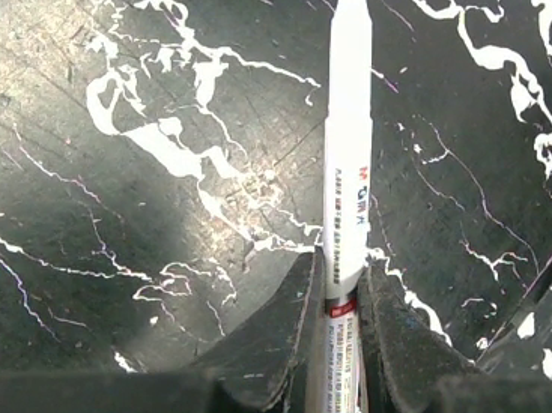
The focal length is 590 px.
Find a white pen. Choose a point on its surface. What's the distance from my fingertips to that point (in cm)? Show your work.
Where the fingertips would meet: at (341, 271), depth ≈ 14.9 cm
White pen: at (351, 30), depth ≈ 11.4 cm
Forward = object depth - fingertip depth = 11.4 - 14.9 = -3.5 cm
Right of the fingertips ≈ 0.2 cm
Down from the fingertips ≈ -5.1 cm
Total distance = √(forward² + right² + down²) = √((-3.5)² + 0.2² + (-5.1)²) = 6.2 cm
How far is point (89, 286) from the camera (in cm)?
21.0
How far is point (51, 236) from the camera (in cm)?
20.4
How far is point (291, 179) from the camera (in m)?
0.245
